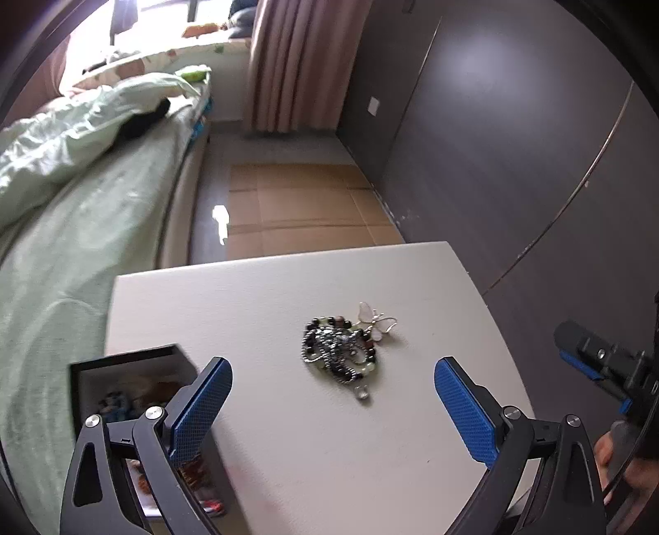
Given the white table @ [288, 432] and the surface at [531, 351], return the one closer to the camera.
That would be the white table @ [288, 432].
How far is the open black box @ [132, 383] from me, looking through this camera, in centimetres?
It's roughly 13.8 centimetres from the lens.
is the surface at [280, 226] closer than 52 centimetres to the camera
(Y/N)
N
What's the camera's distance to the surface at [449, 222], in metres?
Around 0.742 metres.
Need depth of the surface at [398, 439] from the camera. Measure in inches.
Maybe 7.2 inches.
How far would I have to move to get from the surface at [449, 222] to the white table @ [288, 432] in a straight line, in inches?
I get 30.5 inches.
